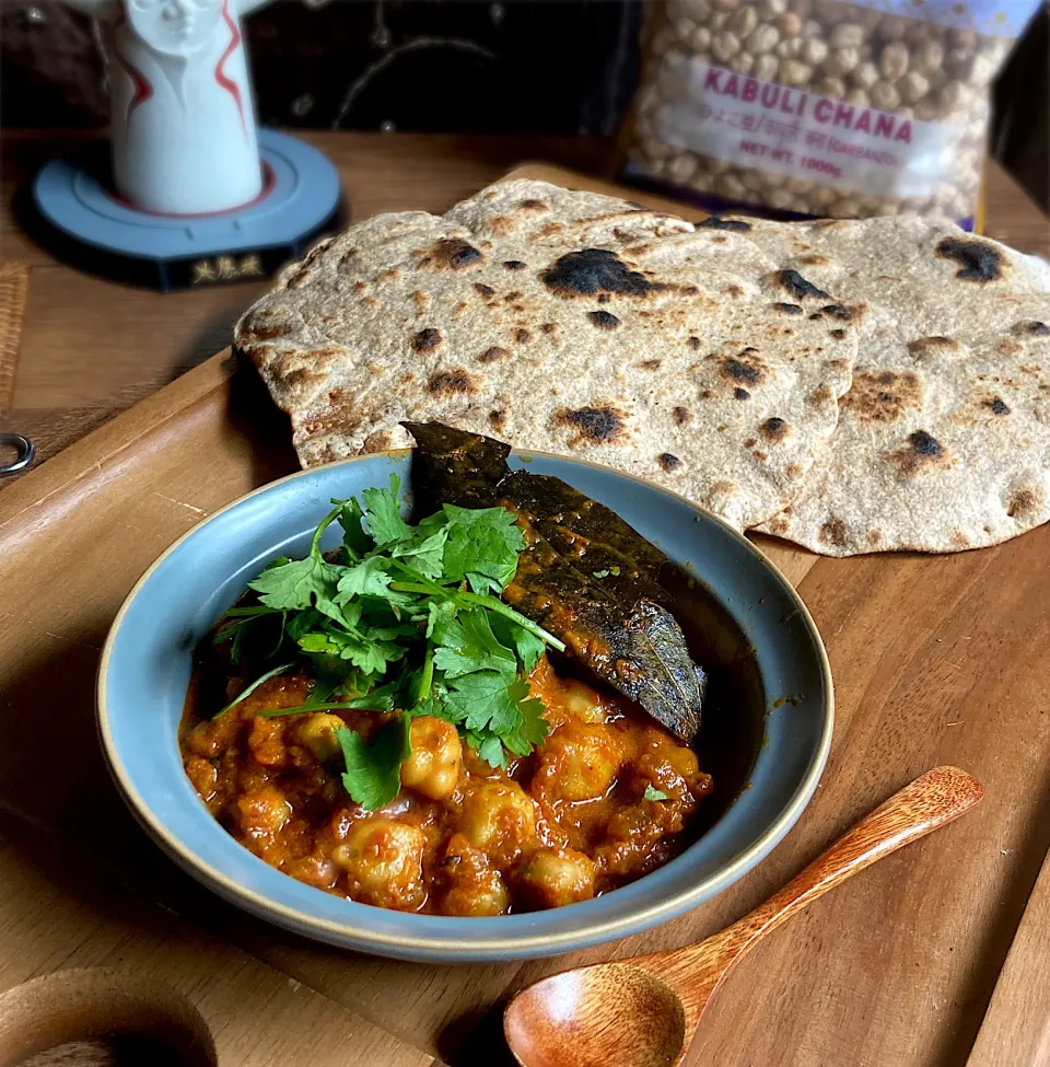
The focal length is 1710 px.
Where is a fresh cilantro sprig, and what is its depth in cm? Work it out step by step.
Position in the image: (401, 631)
Edges: (251, 586), (529, 671)
Apparent span = √((529 - 251)² + (671 - 586)²) = 291 px
Real span ≈ 5.6 cm
Distance = focal length · real span / apparent span = 1710 · 5.6 / 291 = 32.9 cm
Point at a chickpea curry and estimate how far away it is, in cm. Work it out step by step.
Position in the image: (455, 699)
Edges: (184, 730), (700, 673)
Apparent span = √((700 - 184)² + (730 - 673)²) = 519 px
Real span ≈ 10.0 cm
Distance = focal length · real span / apparent span = 1710 · 10.0 / 519 = 32.9 cm
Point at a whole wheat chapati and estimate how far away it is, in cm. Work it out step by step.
Position in the image: (563, 343)
Edges: (253, 308), (848, 373)
Apparent span = √((848 - 253)² + (373 - 308)²) = 599 px
Real span ≈ 15.8 cm
Distance = focal length · real span / apparent span = 1710 · 15.8 / 599 = 45.1 cm
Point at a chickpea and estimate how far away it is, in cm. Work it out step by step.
Position in the image: (383, 862)
Edges: (356, 823), (415, 907)
Apparent span = √((415 - 356)² + (907 - 823)²) = 103 px
Real span ≈ 1.9 cm
Distance = focal length · real span / apparent span = 1710 · 1.9 / 103 = 31.5 cm
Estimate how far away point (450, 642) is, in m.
0.324
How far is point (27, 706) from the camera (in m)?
0.365
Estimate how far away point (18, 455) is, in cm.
44.3
